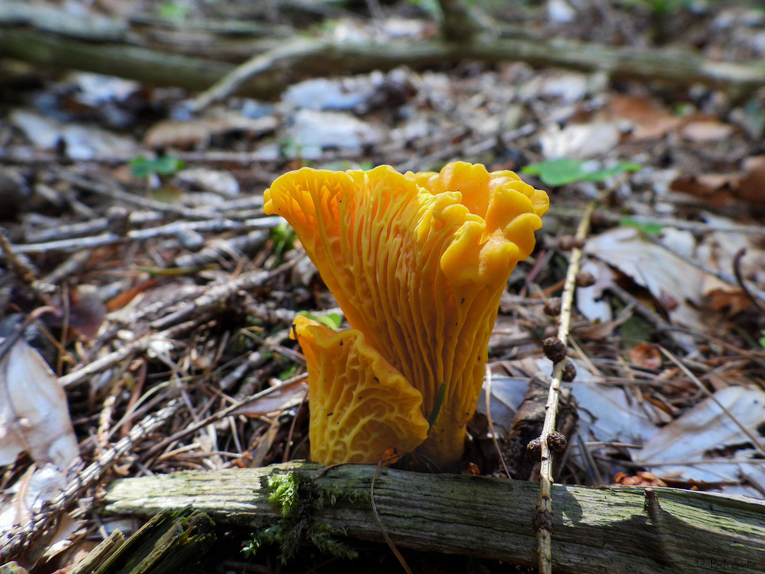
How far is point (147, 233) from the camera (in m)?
0.28
